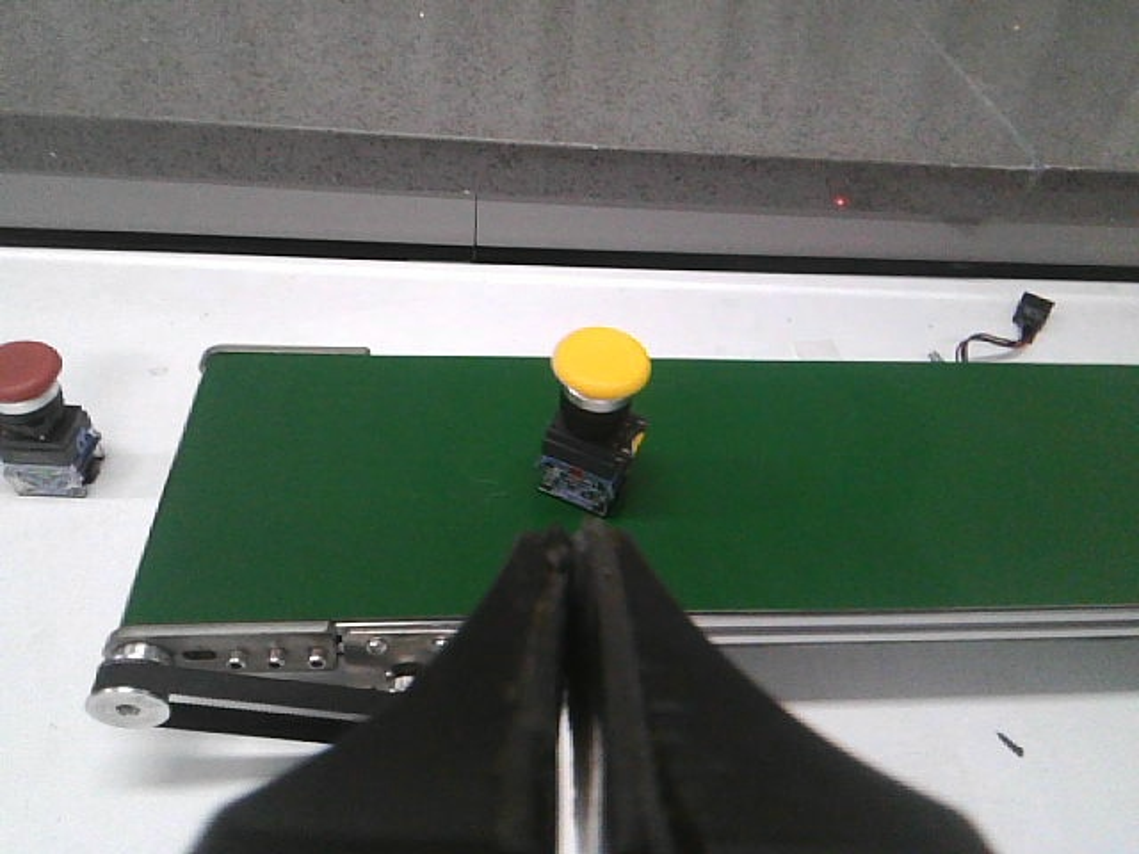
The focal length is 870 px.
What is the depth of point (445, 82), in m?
0.597
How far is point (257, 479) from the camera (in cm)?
37.3
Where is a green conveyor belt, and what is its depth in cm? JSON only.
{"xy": [346, 488], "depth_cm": 37.3}
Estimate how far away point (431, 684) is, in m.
0.077
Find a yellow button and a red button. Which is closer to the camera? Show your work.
Yellow button: pixel (602, 363), depth ≈ 33.2 cm
Red button: pixel (29, 363), depth ≈ 40.1 cm
Depths: 33.2 < 40.1
Answer: yellow button
